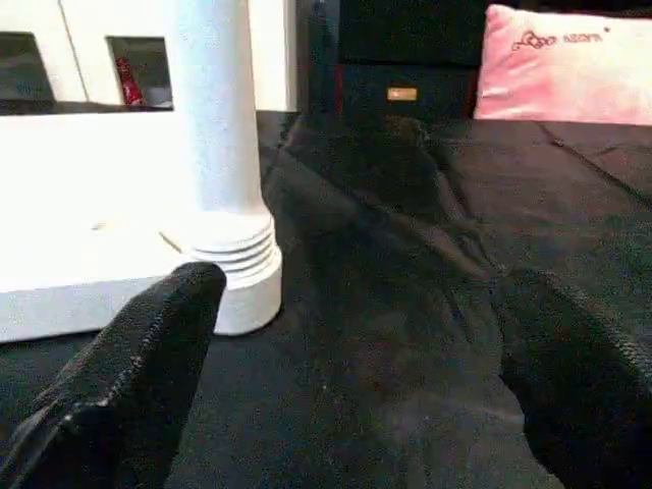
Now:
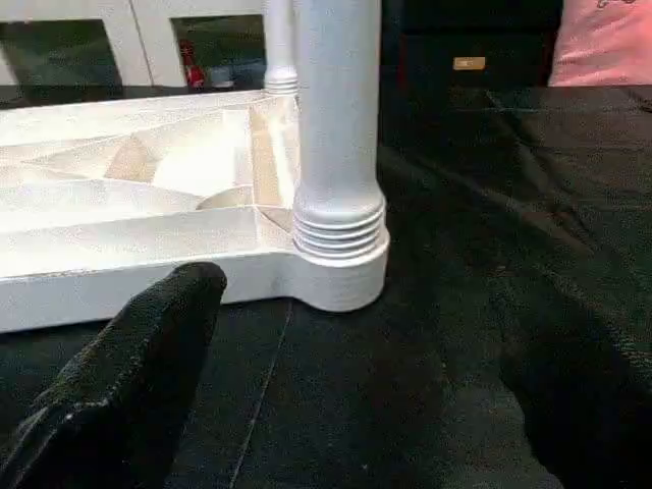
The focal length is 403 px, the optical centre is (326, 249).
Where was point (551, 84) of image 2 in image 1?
[476, 116]
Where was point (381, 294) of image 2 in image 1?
[276, 317]
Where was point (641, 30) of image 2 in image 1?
[550, 72]
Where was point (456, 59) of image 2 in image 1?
[390, 90]
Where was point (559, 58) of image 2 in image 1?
[482, 93]
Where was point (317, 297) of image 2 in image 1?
hidden
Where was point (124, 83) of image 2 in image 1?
[57, 98]
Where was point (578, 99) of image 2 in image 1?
[497, 131]
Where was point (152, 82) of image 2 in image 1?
[87, 98]
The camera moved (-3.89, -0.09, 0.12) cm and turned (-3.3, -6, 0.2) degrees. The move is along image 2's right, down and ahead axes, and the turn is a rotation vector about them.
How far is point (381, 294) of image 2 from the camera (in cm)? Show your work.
Match in image 1: (276, 317)
Lens distortion: small
Without the rotation = (276, 317) rotated by (3.3, 6, -0.2) degrees = (319, 293)
Disparity in x = 319 − 381 = -62 px
Pixels from centre = 319 − 326 = -7 px
Depth = (focal length × move right − pixels from centre × move ahead) / disparity = (403 × (-3.89) − (-7) × 0.12) / (-62) = (-1567.67 − (-0.84)) / (-62) = -1566.83 / (-62) = 25.3 cm
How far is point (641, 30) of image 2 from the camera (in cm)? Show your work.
Match in image 1: (550, 72)
Lens distortion: small
Without the rotation = (550, 72) rotated by (3.3, 6, -0.2) degrees = (616, 29)
Disparity in x = 616 − 641 = -25 px
Pixels from centre = 616 − 326 = 290 px
Depth = (focal length × move right − pixels from centre × move ahead) / disparity = (403 × (-3.89) − 290 × 0.12) / (-25) = (-1567.67 − 34.8) / (-25) = -1602.47 / (-25) = 64.1 cm
